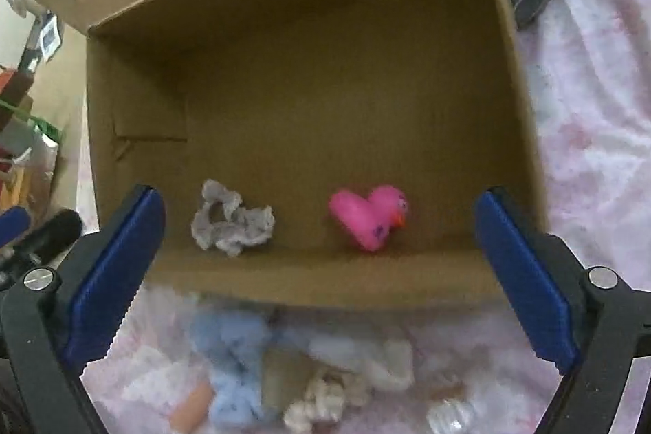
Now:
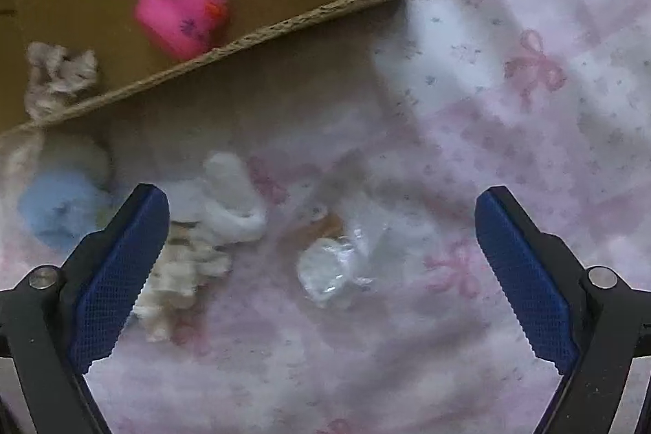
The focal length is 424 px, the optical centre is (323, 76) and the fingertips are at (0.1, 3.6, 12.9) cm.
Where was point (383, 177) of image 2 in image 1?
[502, 364]
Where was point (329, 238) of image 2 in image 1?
[457, 400]
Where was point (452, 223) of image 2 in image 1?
[539, 398]
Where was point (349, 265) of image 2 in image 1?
[467, 420]
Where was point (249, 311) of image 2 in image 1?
[377, 433]
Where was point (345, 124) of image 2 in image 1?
[484, 326]
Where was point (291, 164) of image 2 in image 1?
[438, 344]
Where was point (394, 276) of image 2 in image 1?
[492, 426]
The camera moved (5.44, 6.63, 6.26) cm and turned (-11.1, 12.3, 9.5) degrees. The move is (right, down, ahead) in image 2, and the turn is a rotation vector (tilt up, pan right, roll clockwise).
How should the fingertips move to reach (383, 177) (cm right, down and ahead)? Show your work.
Match in image 1: (502, 364)
Lens distortion: too large to triangulate
Depth ≈ 16.2 cm
Right of the camera ≈ 2.4 cm
Down from the camera ≈ 4.0 cm
Offset = (right, down, depth) − fingertips = (2.4, 4.0, 16.2) − (0.1, 3.6, 12.9) = (2.3, 0.4, 3.3) cm
Between the fingers? no
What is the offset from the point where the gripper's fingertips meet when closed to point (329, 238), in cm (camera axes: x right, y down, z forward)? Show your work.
Match in image 1: (457, 400)
Lens distortion: too large to triangulate
Depth ≈ 15.9 cm
Right of the camera ≈ 0.2 cm
Down from the camera ≈ 6.4 cm
Offset = (right, down, depth) − fingertips = (0.2, 6.4, 15.9) − (0.1, 3.6, 12.9) = (0.1, 2.8, 3.0) cm
Between the fingers? no
